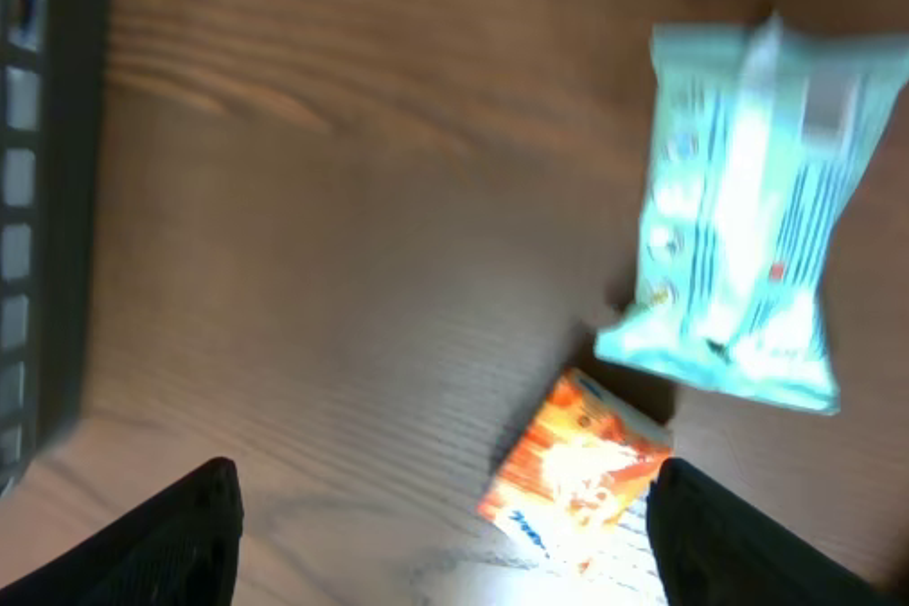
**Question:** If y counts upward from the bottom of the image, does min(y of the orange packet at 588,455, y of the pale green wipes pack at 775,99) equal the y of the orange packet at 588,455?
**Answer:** yes

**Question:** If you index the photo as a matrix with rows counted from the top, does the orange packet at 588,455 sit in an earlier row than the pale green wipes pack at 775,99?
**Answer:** no

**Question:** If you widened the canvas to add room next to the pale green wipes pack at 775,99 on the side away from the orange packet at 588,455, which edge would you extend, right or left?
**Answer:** right

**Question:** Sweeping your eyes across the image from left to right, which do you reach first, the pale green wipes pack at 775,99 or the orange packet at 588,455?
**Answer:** the orange packet

